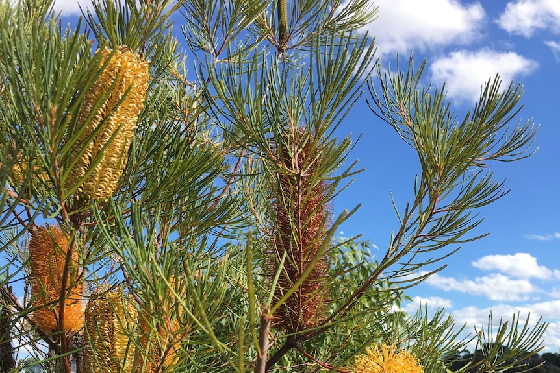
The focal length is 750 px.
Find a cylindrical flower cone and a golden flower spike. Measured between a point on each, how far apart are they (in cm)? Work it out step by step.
Cylindrical flower cone: at (300, 233), depth ≈ 72.6 cm
Golden flower spike: at (112, 125), depth ≈ 66.3 cm
Gap across the image ≈ 19.7 cm
Depth gap = 72.6 − 66.3 = 6.3 cm
Straight-line distance = √(gap across the image² + depth gap²) = √(19.7² + 6.3²) = 20.7 cm
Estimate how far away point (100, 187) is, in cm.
68.4
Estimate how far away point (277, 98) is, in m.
0.720
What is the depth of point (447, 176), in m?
0.781
